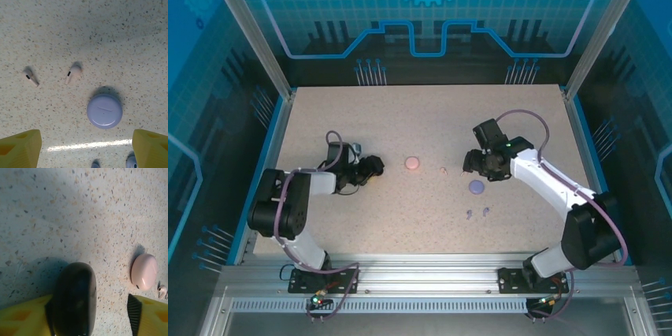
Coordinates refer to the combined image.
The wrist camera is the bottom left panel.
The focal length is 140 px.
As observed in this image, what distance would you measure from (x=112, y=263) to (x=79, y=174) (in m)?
0.09

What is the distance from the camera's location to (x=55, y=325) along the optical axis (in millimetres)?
77

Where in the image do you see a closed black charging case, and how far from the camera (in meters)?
(74, 299), 0.073 meters

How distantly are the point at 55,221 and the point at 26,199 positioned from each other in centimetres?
2.2

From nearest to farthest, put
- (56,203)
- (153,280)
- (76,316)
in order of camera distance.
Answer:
1. (76,316)
2. (56,203)
3. (153,280)

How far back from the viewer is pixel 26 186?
80 millimetres

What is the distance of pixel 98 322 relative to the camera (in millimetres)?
138

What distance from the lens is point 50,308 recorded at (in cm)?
8.6

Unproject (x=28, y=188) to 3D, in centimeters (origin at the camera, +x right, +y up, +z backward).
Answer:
(-3.2, 3.7, -8.1)

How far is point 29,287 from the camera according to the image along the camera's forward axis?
87 millimetres

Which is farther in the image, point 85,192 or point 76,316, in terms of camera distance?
point 85,192

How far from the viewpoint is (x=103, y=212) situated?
12.7 centimetres

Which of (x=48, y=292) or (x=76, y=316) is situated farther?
(x=48, y=292)

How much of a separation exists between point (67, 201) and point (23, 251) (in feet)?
0.15

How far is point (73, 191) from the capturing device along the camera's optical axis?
10.3 centimetres

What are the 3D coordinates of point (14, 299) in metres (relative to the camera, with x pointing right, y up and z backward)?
(-0.041, -0.028, -0.081)

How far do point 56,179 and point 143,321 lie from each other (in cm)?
10.4

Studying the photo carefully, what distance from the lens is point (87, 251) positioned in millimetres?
118
